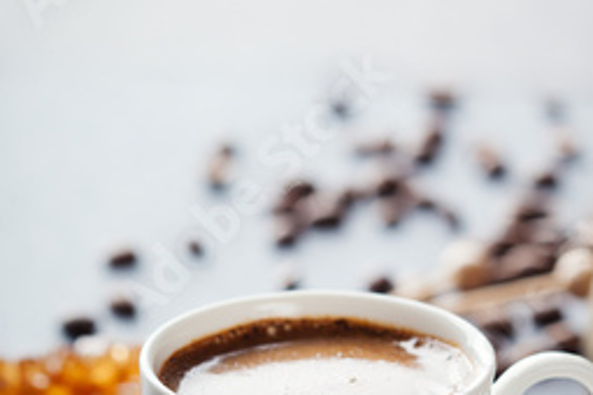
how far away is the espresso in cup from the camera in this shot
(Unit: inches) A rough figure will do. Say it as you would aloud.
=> sixteen inches
